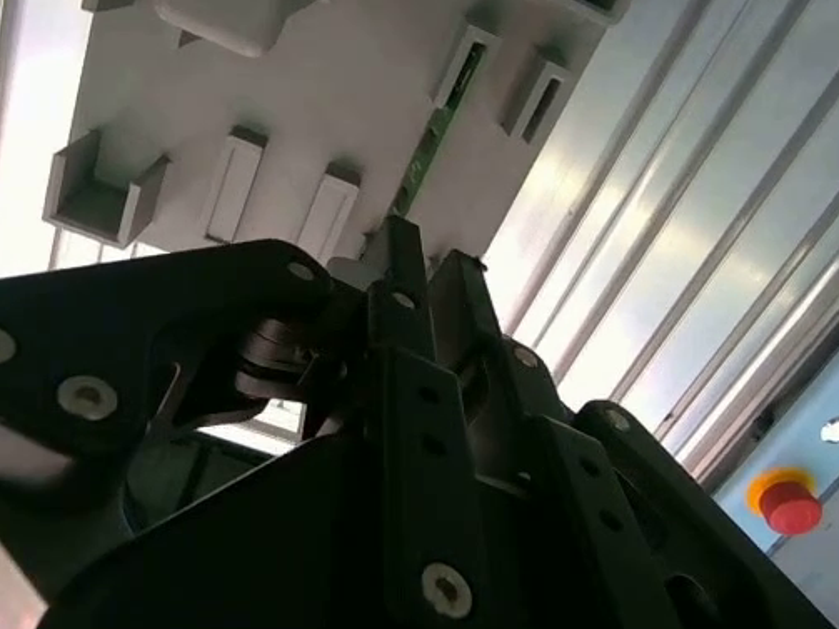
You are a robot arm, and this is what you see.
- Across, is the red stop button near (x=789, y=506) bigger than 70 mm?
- No
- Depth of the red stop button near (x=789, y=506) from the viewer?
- 0.353 m
